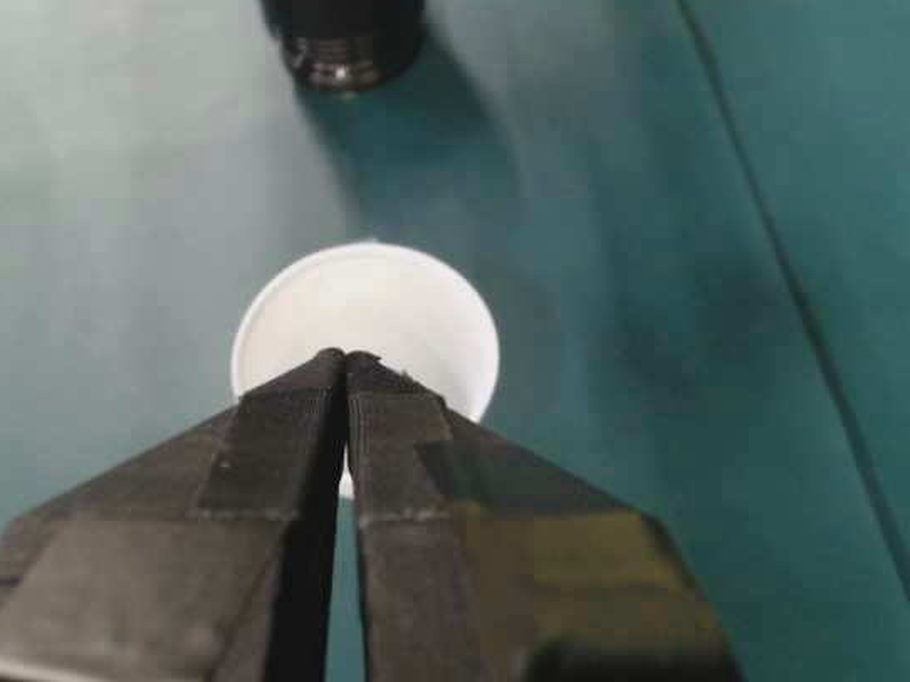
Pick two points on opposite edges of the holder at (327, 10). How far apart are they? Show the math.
True size ≈ 6.6 cm
Edge pixels: (262, 10), (423, 10)
Size in the image = 423 − 262 = 161 px
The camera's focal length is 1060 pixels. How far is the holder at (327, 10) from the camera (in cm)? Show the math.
Depth = focal length × true size ÷ size in the image = 1060 × 6.6 ÷ 161 = 43.5 cm
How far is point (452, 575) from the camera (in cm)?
6.5
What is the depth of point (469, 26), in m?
0.465
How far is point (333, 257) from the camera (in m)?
0.322
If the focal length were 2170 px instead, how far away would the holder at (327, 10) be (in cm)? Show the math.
Depth = focal length × true size ÷ size in the image = 2170 × 6.6 ÷ 161 = 89.0 cm
